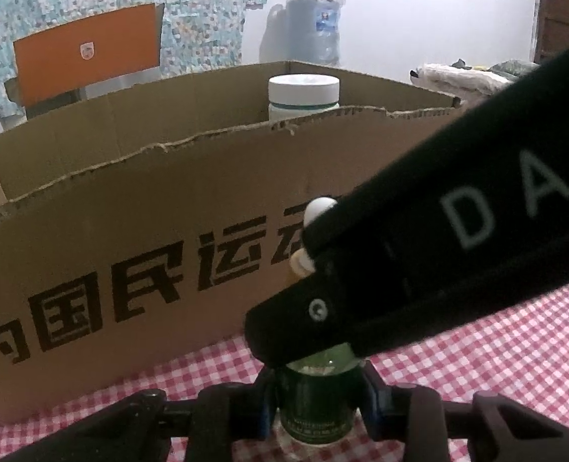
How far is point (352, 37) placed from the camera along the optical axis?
1851mm

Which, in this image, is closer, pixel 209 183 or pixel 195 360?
pixel 209 183

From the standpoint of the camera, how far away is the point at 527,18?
212.8cm

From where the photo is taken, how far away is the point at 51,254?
12.7 centimetres

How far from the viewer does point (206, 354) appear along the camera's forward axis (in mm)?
190

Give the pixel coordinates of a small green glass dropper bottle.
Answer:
(315, 411)

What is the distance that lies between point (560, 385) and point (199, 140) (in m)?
0.219

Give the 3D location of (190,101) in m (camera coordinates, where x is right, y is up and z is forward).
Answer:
(-0.091, 0.126, 0.339)

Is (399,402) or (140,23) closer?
(399,402)

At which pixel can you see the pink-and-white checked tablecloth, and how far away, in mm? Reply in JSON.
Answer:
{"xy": [516, 365], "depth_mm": 168}

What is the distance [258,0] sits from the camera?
161.4 cm

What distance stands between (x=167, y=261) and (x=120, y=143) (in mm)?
219

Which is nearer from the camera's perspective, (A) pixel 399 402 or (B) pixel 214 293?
(A) pixel 399 402

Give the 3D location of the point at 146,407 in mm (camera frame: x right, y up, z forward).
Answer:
(-37, -44, 85)

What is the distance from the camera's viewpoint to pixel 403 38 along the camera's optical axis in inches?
76.17

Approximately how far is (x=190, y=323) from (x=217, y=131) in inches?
3.71

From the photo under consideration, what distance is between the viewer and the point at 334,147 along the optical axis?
0.171 meters

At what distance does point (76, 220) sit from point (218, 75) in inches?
10.24

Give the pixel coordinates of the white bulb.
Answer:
[321, 210]

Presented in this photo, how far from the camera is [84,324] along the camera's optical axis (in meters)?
0.147
